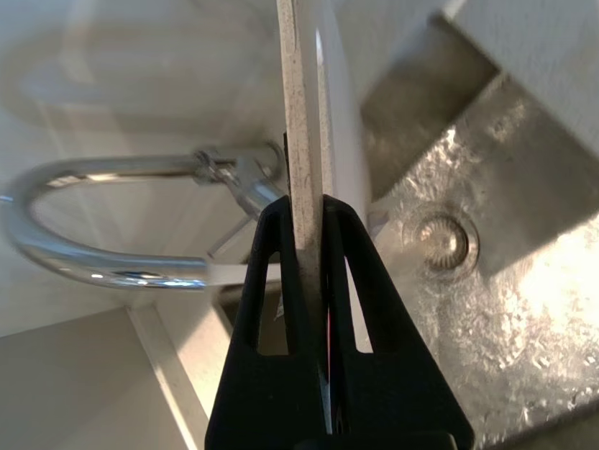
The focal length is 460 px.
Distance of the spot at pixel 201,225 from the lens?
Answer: 74.3 cm
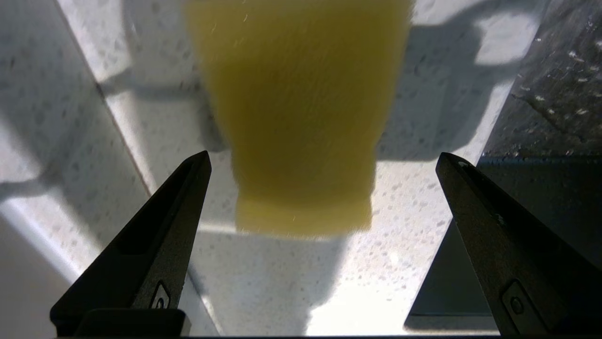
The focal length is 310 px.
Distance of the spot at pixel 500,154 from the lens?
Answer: 39.2 cm
